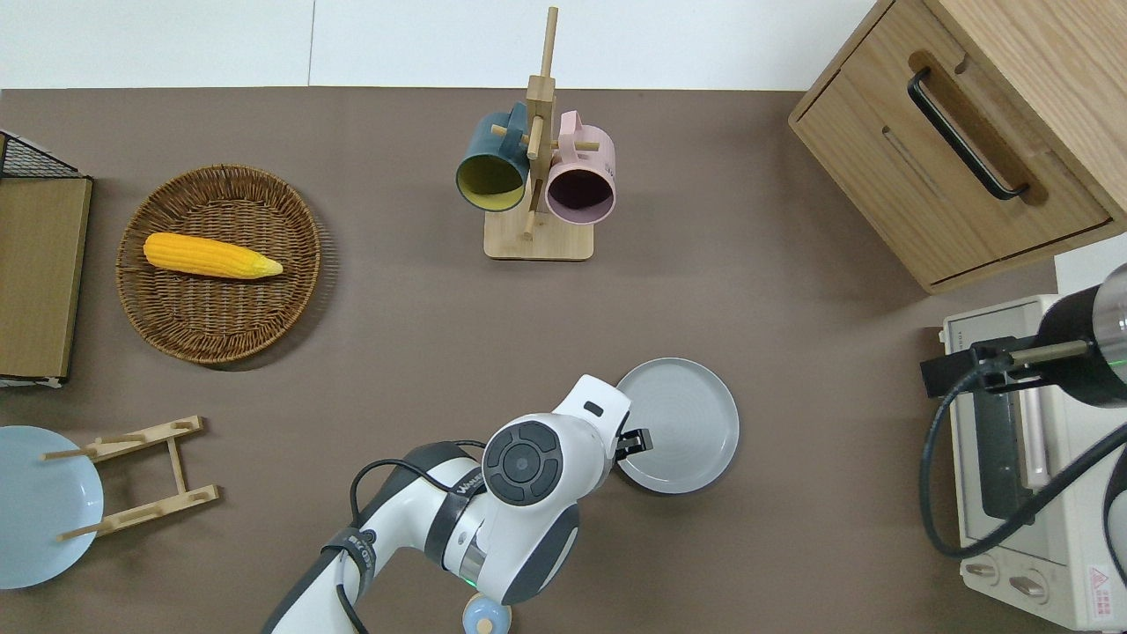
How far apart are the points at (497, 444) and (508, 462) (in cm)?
1.9
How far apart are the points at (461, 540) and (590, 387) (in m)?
0.207
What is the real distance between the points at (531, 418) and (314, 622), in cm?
21.8
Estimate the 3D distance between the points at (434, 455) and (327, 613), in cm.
17.1
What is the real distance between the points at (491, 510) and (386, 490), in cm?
10.6
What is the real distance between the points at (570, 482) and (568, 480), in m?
0.006
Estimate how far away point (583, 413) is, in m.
0.645
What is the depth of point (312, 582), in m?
0.463
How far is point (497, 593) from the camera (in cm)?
53.1
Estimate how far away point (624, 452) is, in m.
0.767
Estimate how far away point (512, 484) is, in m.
0.502
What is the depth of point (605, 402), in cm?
64.8
